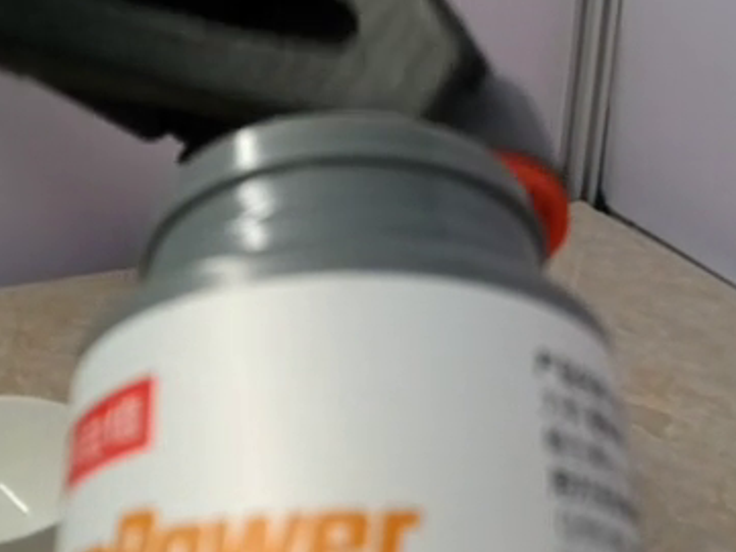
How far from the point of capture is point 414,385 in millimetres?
71

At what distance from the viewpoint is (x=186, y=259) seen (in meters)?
0.086

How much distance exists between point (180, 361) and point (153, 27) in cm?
7.6

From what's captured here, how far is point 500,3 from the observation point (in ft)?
3.025

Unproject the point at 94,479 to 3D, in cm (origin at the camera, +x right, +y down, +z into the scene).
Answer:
(-2.1, 1.5, 7.7)

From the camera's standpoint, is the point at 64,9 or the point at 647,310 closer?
the point at 64,9

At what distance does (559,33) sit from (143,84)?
0.877 m

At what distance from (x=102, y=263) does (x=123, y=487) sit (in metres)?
0.795

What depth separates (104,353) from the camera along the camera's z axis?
83 mm

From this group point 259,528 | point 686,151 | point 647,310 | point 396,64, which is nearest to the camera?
point 259,528

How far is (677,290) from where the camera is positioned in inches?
31.51

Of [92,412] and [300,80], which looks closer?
[92,412]

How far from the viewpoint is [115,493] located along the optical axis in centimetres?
7.4

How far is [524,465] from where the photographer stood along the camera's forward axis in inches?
2.80

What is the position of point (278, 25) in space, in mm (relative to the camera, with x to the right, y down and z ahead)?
(-19, -52, 212)

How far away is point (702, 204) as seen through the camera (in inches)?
34.91

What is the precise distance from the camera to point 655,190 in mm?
942

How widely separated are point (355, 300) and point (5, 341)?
2.176 ft

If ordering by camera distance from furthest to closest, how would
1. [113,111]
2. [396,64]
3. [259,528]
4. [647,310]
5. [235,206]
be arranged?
[647,310], [113,111], [396,64], [235,206], [259,528]

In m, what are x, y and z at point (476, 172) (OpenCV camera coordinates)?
(0.009, -0.009, 0.090)

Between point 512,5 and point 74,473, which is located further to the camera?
point 512,5

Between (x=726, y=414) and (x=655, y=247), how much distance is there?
0.879 ft

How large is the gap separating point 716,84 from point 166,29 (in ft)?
2.588
